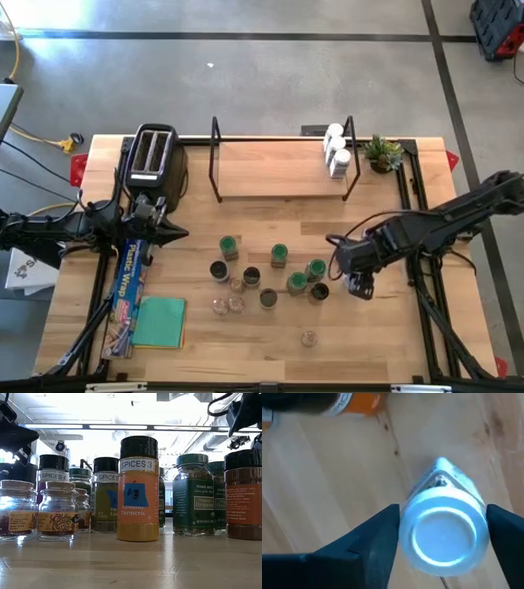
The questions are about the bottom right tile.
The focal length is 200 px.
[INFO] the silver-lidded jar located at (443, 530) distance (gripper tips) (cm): 2.0
